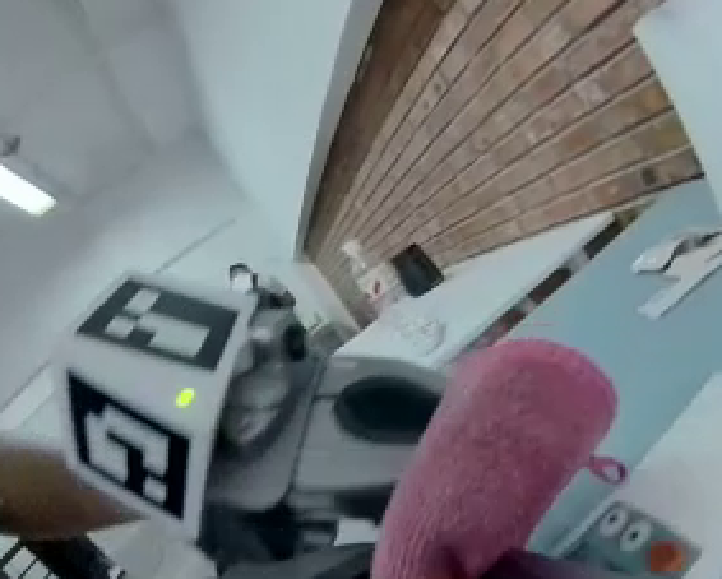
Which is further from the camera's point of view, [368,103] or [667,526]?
[368,103]

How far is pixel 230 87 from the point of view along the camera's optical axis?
6.602ft

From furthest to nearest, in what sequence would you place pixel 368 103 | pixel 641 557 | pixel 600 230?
pixel 368 103
pixel 600 230
pixel 641 557

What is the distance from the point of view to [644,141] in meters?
0.53

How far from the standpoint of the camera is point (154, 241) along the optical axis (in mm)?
3675

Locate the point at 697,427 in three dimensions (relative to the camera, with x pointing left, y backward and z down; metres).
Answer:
(-0.148, -0.123, 0.057)

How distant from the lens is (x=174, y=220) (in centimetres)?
371.5

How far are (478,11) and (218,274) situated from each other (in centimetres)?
348.8

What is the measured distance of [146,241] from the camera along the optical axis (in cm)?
366.0

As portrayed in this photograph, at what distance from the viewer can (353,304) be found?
3.46 m

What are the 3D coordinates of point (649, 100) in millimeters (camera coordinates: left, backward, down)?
(-428, -480, -316)

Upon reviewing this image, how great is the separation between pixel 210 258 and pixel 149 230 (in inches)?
26.47

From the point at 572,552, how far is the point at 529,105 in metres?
0.80

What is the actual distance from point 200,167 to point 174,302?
13.561 feet

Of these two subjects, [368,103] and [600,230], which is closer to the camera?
[600,230]

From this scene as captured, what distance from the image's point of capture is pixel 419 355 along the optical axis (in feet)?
1.93

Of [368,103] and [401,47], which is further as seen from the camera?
[368,103]

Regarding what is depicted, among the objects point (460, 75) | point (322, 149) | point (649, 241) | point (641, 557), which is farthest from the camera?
point (322, 149)

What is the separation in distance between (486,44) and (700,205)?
0.54 m

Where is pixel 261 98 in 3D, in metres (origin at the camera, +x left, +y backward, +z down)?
(0.455, -1.691, -0.854)

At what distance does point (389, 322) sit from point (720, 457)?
0.67 meters

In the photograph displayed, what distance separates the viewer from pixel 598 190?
0.66m

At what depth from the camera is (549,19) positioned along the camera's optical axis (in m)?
0.56
